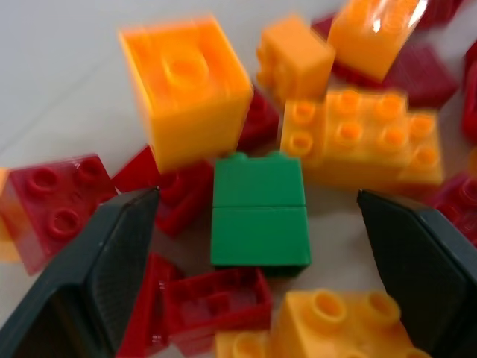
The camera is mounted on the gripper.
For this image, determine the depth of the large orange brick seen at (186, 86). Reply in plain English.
In this image, the depth of the large orange brick seen at (186, 86) is roughly 3.6 in.
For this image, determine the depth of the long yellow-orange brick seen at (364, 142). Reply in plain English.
In this image, the depth of the long yellow-orange brick seen at (364, 142) is roughly 4.2 in.
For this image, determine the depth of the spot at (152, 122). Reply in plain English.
In this image, the depth of the spot at (152, 122) is roughly 3.5 in.
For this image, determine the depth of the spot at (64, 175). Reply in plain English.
In this image, the depth of the spot at (64, 175) is roughly 4.0 in.
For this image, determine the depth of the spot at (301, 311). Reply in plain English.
In this image, the depth of the spot at (301, 311) is roughly 2.9 in.
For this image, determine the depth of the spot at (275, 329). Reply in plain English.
In this image, the depth of the spot at (275, 329) is roughly 3.4 in.
